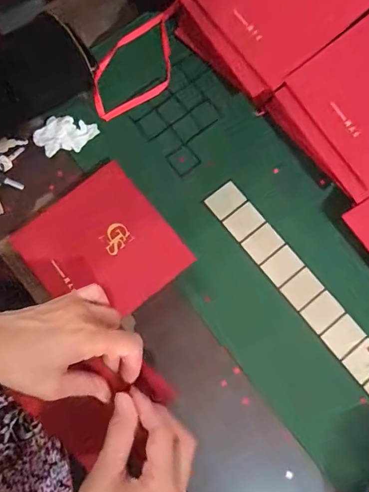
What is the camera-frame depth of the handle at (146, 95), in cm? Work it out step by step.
Edges: (174, 6), (101, 120)
True span across the view ≈ 16.1 cm
Apparent span = sqrt((174 - 101)^2 + (120 - 6)^2) = 135 px
Focal length ≈ 400 px
Distance from the camera = focal length * true span / apparent span = 400 * 16.1 / 135 = 47.7 cm
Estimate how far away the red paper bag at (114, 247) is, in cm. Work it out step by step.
Edges: (47, 292), (154, 207)
True span across the view ≈ 14.4 cm
Apparent span = sqrt((154 - 47)^2 + (292 - 207)^2) = 137 px
Distance from the camera = focal length * true span / apparent span = 400 * 14.4 / 137 = 42.0 cm
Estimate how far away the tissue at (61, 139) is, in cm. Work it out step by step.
Edges: (32, 134), (99, 134)
True span across the view ≈ 7.5 cm
Apparent span = 99 - 32 = 67 px
Distance from the camera = focal length * true span / apparent span = 400 * 7.5 / 67 = 44.8 cm
